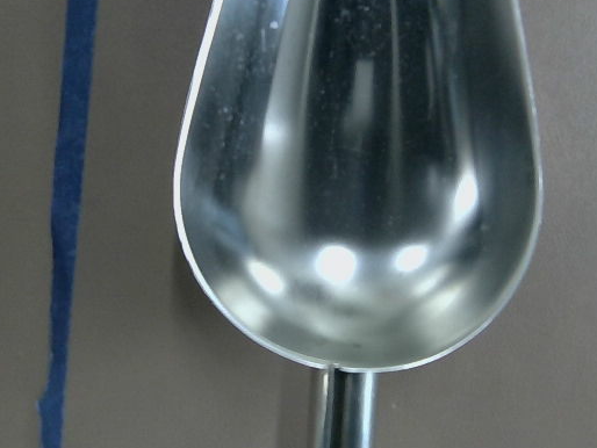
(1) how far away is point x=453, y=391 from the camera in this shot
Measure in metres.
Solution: about 0.195m
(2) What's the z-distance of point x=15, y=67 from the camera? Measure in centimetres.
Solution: about 17.6cm
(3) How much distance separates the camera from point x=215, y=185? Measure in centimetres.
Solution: about 16.6cm
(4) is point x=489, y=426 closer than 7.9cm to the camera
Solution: no
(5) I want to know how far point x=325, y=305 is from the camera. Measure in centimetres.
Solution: about 16.6cm
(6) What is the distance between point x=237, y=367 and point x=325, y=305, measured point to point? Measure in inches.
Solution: about 1.9in
